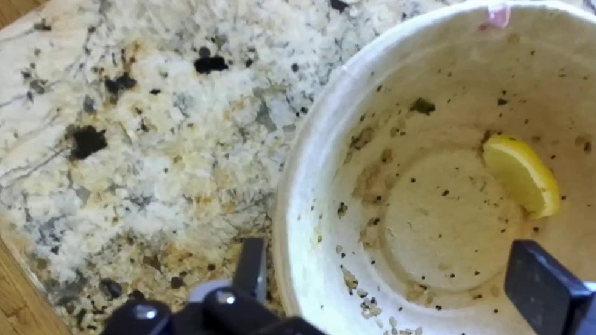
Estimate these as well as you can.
**Question:** wondering how long the lemon wedge is
Roughly is fine.
**Answer:** about 55 millimetres

**Question:** How broad is the lemon wedge? Roughly is fine.
**Answer:** about 25 millimetres

**Question:** Estimate depth: the lemon wedge. Roughly is fine.
**Answer:** about 242 millimetres

